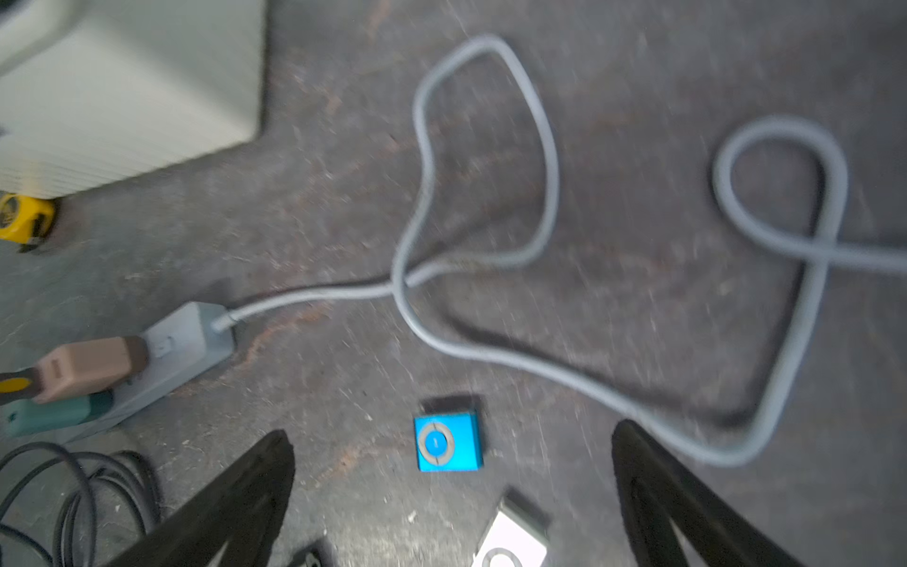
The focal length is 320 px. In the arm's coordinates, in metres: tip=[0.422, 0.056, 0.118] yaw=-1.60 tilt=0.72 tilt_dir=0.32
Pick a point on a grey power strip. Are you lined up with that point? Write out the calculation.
Grey power strip: pixel (182, 344)
Where the gripper would land if lowered vertically: (498, 400)
Error right in the image ≈ -0.235 m
Error up in the image ≈ 0.030 m
Image right, in the arm's axes = (cos(yaw), sin(yaw)) = (cos(-1.60), sin(-1.60)) = (-0.029, -1.000)
Image up, in the arm's axes = (-sin(yaw), cos(yaw)) = (1.000, -0.029)
Move = error right * image right + error up * image up = -0.235 * (-0.029, -1.000) + 0.030 * (1.000, -0.029) = (0.037, 0.234) m
New position = tip + move = (0.422, 0.056) + (0.037, 0.234) = (0.459, 0.290) m
Distance to move = sqrt(0.037^2 + 0.234^2) = 0.237 m
Lined up (within 0.02 m)? 0.237 >= 0.02, so no
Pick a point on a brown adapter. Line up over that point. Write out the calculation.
Brown adapter: pixel (88, 366)
Where the gripper would land if lowered vertically: (498, 400)
Error right in the image ≈ -0.269 m
Error up in the image ≈ 0.015 m
Image right, in the arm's axes = (cos(yaw), sin(yaw)) = (cos(-1.60), sin(-1.60)) = (-0.029, -1.000)
Image up, in the arm's axes = (-sin(yaw), cos(yaw)) = (1.000, -0.029)
Move = error right * image right + error up * image up = -0.269 * (-0.029, -1.000) + 0.015 * (1.000, -0.029) = (0.023, 0.269) m
New position = tip + move = (0.422, 0.056) + (0.023, 0.269) = (0.445, 0.325) m
Distance to move = sqrt(0.023^2 + 0.269^2) = 0.270 m
Already lined up (within 0.02 m)? 0.270 >= 0.02, so no
